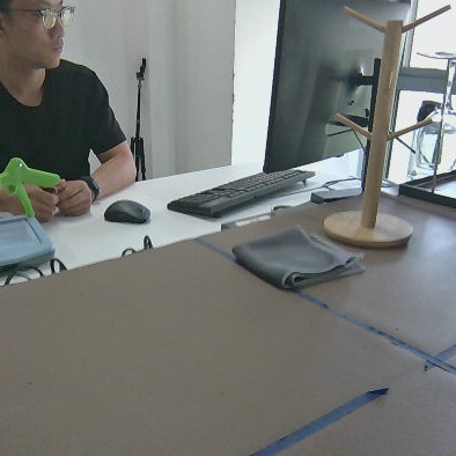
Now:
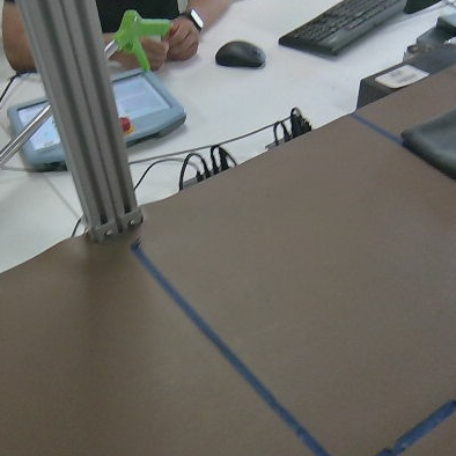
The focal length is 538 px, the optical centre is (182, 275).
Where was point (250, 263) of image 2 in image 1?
[30, 347]
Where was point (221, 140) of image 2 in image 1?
hidden
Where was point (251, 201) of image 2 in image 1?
[60, 298]
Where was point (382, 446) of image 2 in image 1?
out of view
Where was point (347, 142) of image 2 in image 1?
[180, 257]
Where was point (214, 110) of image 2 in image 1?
[88, 251]
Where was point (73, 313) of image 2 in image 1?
out of view
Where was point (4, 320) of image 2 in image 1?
out of view
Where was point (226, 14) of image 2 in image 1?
[126, 188]
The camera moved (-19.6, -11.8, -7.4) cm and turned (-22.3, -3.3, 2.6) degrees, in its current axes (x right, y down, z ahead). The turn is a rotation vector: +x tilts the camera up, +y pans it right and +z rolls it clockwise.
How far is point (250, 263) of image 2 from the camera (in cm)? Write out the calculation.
Match in image 1: (30, 347)
Lens distortion: small
Corrected for the turn = (30, 347) rotated by (22.3, 3.3, -2.6) degrees = (59, 141)
Parallax in x = 59 - 250 = -191 px
Pixels from centre = 59 - 182 = -123 px
Depth = (focal length × move right - pixels from centre × move ahead) / parallax = (538 × (-19.6) - (-123) × (-7.4)) / (-191) = (-10544.8 - 910.2) / (-191) = -11455 / (-191) = 60.0 cm
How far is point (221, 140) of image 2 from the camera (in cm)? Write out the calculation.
Match in image 1: hidden, so can't triangulate
Depth by eye ≈ 95.2 cm
